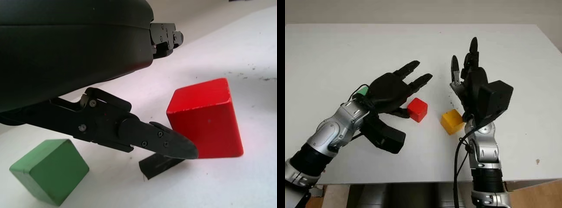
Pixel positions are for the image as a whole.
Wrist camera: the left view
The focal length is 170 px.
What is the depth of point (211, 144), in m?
0.124
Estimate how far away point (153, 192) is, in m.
0.127
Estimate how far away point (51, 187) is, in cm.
14.5
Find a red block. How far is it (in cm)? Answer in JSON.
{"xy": [205, 117], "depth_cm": 11.6}
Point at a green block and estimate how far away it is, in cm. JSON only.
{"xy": [50, 171], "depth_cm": 14.4}
